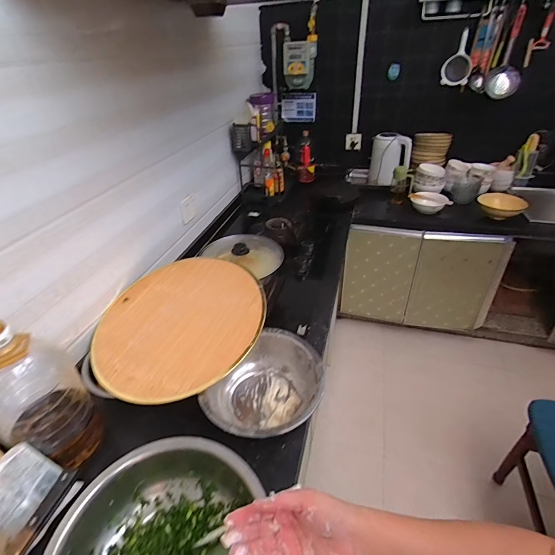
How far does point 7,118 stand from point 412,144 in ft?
5.61

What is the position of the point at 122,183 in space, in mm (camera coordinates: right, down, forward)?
(-447, -272, 936)

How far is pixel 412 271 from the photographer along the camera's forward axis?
1.74m

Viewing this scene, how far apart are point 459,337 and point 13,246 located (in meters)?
2.05

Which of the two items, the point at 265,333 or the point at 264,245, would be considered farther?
the point at 264,245

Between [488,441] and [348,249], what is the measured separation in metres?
1.09

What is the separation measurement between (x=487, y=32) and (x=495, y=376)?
5.293 feet

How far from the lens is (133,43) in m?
1.30

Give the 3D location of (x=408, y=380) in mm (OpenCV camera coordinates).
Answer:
(668, 525, 1745)

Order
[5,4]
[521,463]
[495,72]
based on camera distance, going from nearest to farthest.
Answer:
[5,4] < [521,463] < [495,72]

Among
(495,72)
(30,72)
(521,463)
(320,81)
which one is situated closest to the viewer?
(30,72)

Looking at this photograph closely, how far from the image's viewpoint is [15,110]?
61.8 cm

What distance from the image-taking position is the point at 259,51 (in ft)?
5.97

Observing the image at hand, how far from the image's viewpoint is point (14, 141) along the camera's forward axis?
2.055 ft

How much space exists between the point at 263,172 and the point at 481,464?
167.9 cm

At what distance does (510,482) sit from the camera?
1.40 m

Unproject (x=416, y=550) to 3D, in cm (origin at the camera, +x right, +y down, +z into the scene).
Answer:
(13.9, 27.4, 34.9)

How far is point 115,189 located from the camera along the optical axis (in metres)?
0.91

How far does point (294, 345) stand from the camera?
0.85 meters

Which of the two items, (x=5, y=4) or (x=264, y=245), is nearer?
(x=5, y=4)

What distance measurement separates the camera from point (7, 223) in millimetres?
639

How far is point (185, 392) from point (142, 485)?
0.584 feet

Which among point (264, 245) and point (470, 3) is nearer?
point (264, 245)
